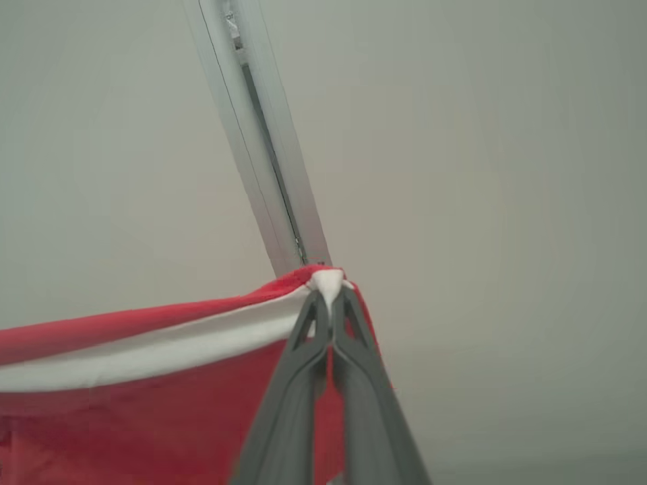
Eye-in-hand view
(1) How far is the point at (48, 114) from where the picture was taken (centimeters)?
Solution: roughly 41.5 cm
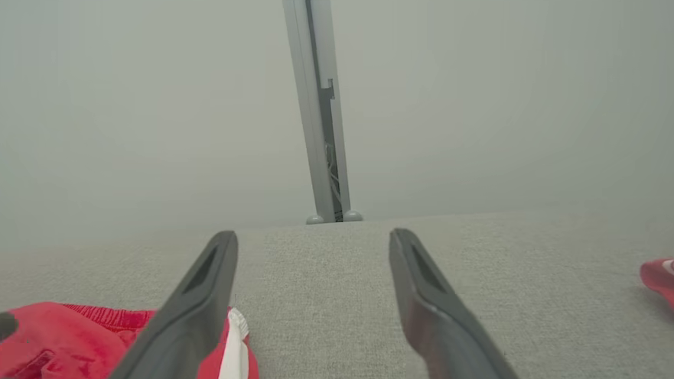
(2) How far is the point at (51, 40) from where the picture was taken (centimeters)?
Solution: roughly 66.2 cm
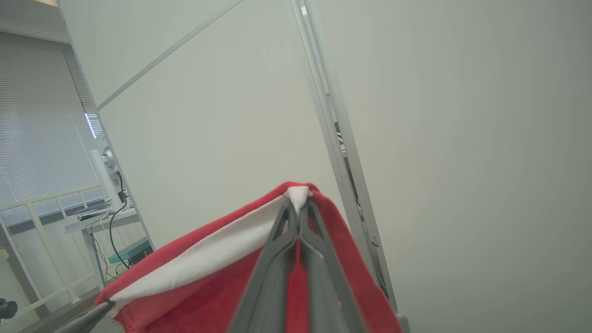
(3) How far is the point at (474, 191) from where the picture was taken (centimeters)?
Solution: roughly 52.4 cm
